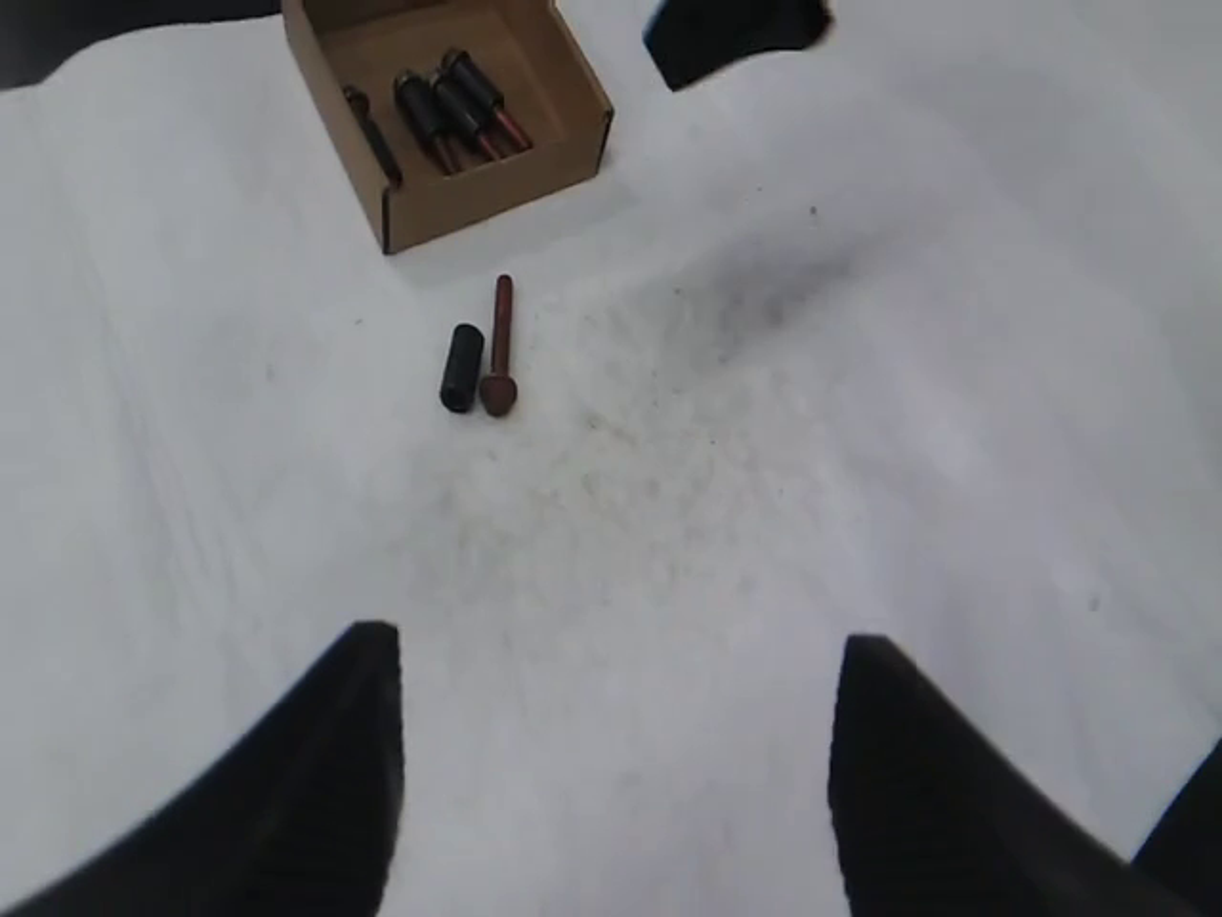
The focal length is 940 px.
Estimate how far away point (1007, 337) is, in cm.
53.4
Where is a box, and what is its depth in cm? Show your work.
Location: (358, 42)
Endpoints: (330, 131), (571, 37)
Apparent size = √((571 - 330)² + (131 - 37)²) = 259 px
True size ≈ 13.8 cm
Distance = focal length · true size / apparent size = 940 · 13.8 / 259 = 50.1 cm
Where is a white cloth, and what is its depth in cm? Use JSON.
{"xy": [867, 342], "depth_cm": 51.6}
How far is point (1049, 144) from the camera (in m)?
0.617
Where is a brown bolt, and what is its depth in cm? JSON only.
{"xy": [499, 390], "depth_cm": 43.6}
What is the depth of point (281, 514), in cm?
40.4
